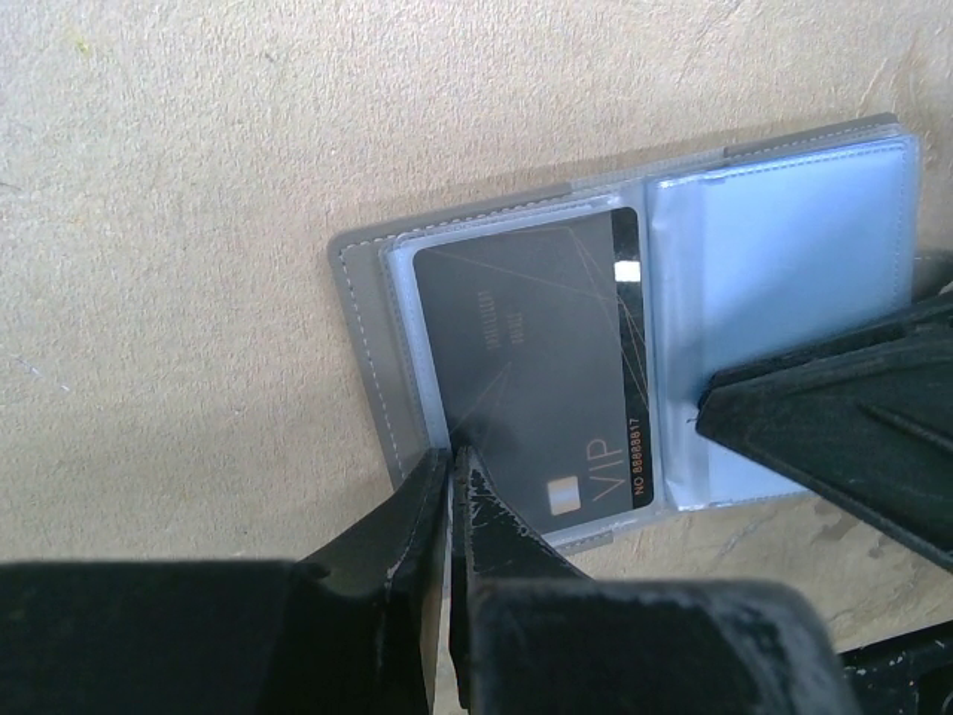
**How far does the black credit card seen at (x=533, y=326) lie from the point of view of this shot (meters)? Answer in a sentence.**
The black credit card seen at (x=533, y=326) has a depth from the camera of 0.145 m.

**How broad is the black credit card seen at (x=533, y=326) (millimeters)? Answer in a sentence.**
Side to side, the width of the black credit card seen at (x=533, y=326) is about 55 mm.

